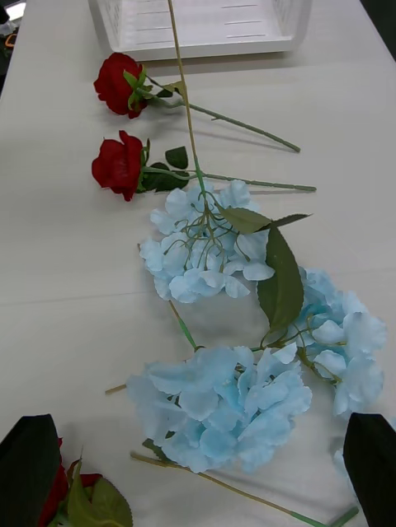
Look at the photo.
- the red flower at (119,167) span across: 58 millimetres.
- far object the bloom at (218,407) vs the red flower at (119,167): The red flower.
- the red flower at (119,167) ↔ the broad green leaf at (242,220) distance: 189 millimetres.
